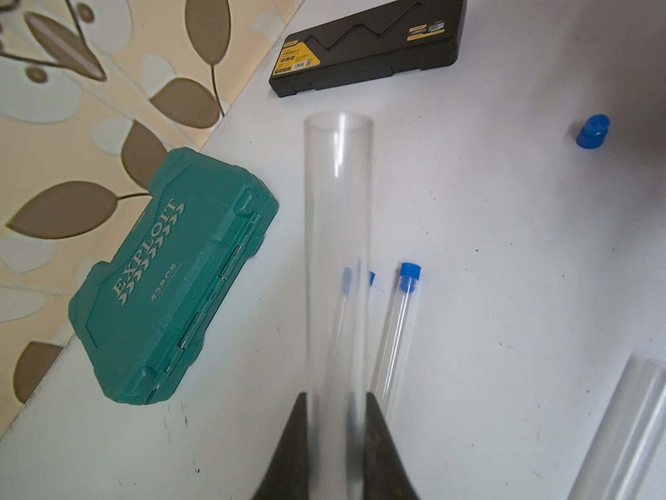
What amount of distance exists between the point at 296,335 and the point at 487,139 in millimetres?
236

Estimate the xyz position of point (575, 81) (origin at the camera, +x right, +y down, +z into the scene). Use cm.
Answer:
(20.2, -13.2, 22.8)

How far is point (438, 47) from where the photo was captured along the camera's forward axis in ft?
0.92

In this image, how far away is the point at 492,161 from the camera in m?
0.23

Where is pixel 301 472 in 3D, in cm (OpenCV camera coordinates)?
(-0.7, 4.5, 6.1)

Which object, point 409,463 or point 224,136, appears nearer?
point 409,463

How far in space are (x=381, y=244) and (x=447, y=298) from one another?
0.07 m

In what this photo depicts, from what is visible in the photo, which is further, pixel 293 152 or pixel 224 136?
pixel 224 136

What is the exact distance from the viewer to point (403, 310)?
0.22m

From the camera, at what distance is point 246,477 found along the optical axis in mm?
229

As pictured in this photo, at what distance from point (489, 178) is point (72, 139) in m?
0.49

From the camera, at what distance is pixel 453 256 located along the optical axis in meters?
0.22

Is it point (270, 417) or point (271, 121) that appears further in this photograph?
point (271, 121)

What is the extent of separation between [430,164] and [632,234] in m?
0.15

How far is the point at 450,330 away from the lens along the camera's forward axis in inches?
8.01

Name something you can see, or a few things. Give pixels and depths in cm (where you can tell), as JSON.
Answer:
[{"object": "white table", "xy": [500, 259], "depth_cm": 20.5}, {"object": "clear test tube", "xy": [338, 242]}, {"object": "blue stopper", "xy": [409, 277], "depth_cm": 22.1}]

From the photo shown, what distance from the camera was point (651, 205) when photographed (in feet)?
0.58

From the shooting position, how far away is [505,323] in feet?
0.62
